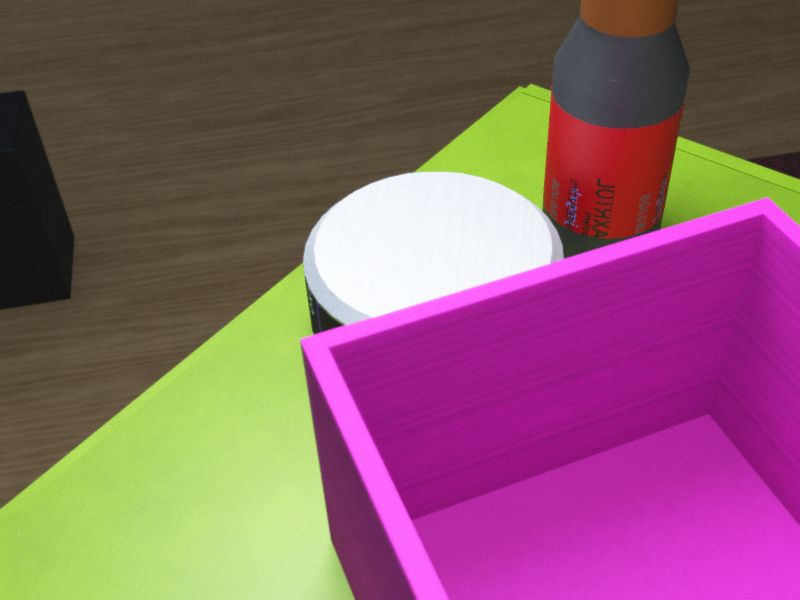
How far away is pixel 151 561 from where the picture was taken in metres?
0.283

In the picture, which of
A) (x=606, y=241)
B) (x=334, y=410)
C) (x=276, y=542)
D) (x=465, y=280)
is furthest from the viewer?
(x=606, y=241)

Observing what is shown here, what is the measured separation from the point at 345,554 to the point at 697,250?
12.0 centimetres

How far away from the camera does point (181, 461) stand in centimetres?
30.8

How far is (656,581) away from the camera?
0.269m

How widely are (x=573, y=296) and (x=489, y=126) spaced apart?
0.654 feet

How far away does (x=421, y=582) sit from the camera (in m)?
0.183

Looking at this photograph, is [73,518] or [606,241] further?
[606,241]

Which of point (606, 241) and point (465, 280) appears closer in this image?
point (465, 280)

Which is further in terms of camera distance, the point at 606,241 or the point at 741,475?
the point at 606,241

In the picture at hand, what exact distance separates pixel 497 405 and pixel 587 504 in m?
0.047

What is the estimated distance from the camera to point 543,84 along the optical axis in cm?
250.4

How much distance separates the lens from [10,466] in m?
1.701

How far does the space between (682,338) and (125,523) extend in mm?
169

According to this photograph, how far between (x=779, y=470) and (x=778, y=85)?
7.877 feet

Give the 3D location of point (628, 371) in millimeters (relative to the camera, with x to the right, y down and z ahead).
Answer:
(64, 20, 278)

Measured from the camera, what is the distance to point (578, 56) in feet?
1.045

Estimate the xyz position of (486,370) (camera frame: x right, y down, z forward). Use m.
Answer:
(0.022, 0.018, 0.254)

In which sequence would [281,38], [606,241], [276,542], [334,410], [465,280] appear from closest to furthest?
1. [334,410]
2. [276,542]
3. [465,280]
4. [606,241]
5. [281,38]

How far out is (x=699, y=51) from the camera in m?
2.591

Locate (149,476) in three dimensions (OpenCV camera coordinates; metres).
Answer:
(-0.076, 0.054, 0.304)

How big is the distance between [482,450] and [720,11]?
273.5cm

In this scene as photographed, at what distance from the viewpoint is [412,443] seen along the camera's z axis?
0.262m
